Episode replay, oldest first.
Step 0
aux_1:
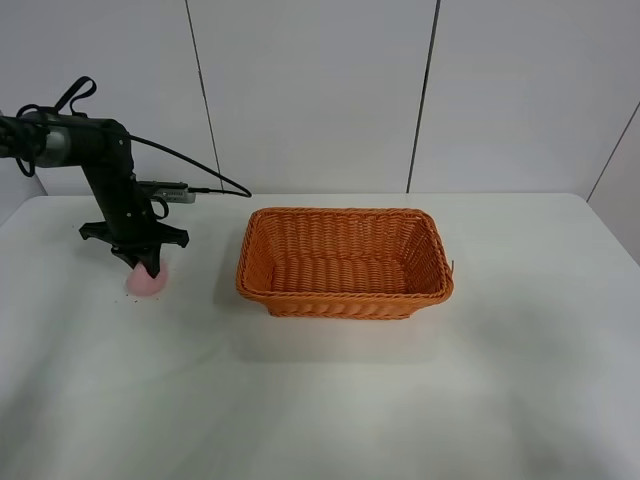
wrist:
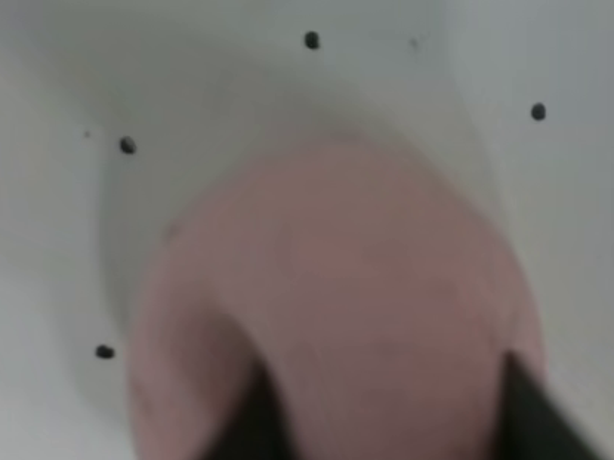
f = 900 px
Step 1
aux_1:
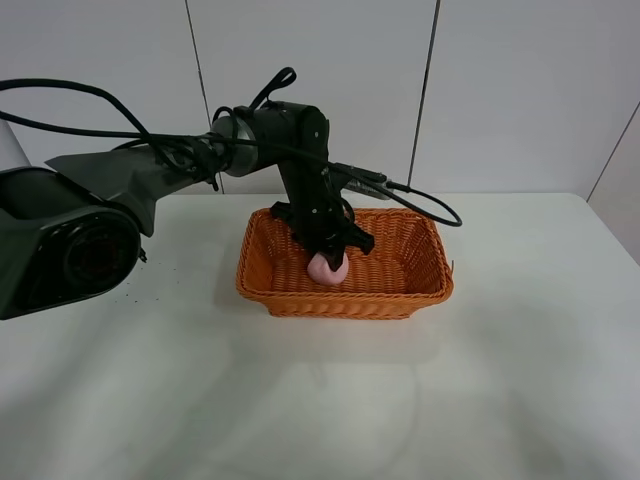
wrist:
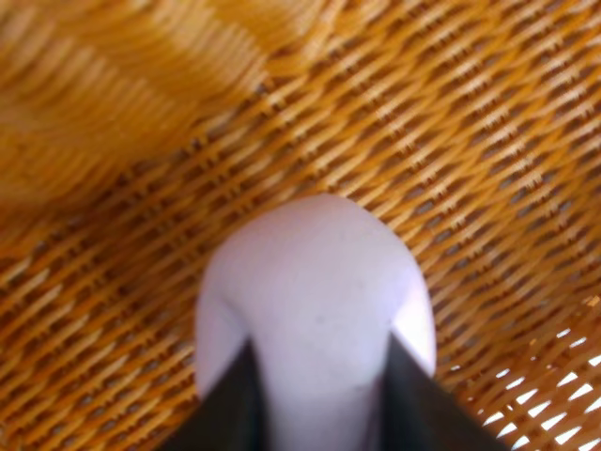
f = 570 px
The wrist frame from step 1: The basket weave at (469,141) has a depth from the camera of 161 millimeters.
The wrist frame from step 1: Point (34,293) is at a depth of 155 millimeters.
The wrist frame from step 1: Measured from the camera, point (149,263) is 157 millimeters away.
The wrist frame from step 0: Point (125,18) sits 129 millimeters from the camera.
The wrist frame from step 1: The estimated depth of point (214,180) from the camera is 154 millimeters.
